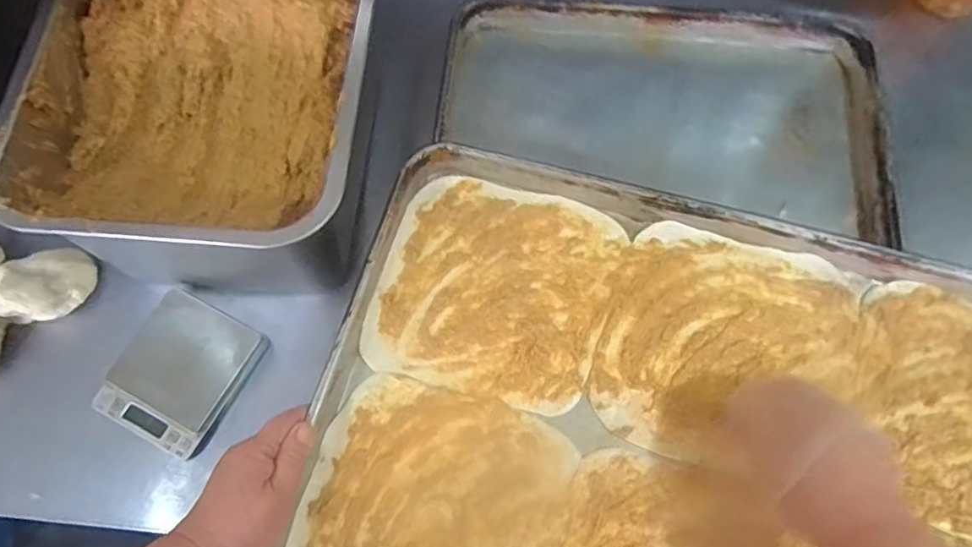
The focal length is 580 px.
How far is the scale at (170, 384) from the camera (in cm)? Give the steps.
Endpoints: (221, 310), (139, 436)
Real span ≈ 13.1 cm
Apparent span = sqrt((221 - 139)^2 + (436 - 310)^2) = 150 px
Distance from the camera = focal length * real span / apparent span = 580 * 13.1 / 150 = 50.7 cm
